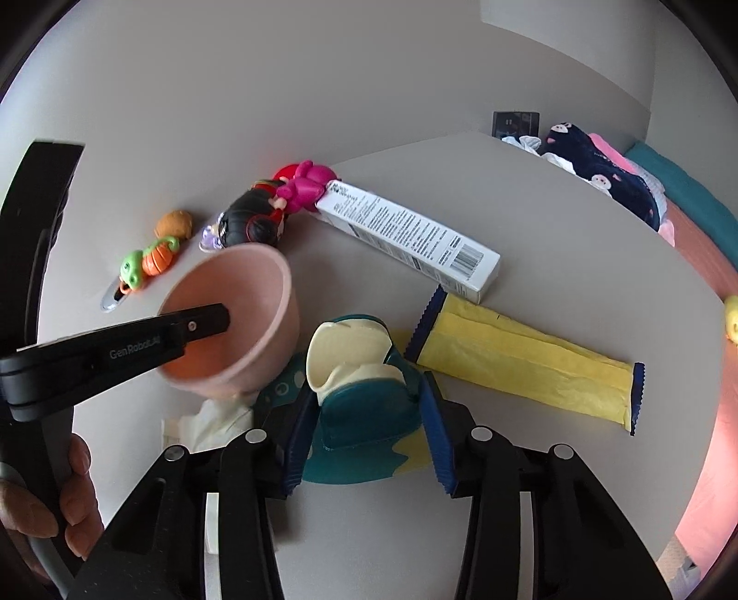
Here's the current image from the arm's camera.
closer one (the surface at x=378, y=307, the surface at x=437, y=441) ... the surface at x=437, y=441
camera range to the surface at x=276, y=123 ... 0.25m
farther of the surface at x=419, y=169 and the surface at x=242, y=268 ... the surface at x=419, y=169
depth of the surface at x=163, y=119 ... 0.18m
